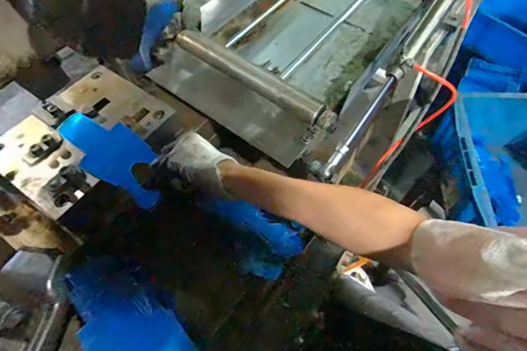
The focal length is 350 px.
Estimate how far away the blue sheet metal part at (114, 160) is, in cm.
45.3
